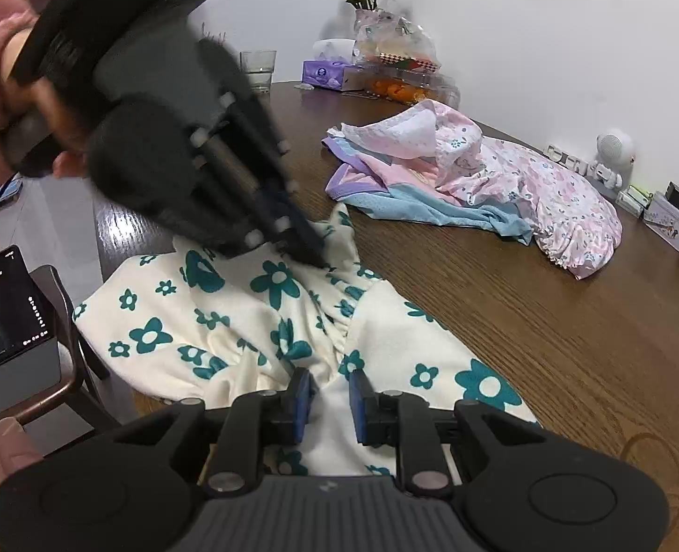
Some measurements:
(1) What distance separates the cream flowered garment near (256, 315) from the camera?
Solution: Approx. 0.143 m.
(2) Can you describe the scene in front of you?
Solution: A brown wooden table holds a cream cloth with green flowers right in front of my gripper, and another black gripper reaches in from the upper left. Further back is a pile of pink, white, blue and purple fabric. Along the wall are a clear glass, a purple tissue box, a plastic container with orange contents and some small white items.
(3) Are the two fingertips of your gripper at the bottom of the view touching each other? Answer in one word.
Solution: No
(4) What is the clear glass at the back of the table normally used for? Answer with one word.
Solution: Drinking
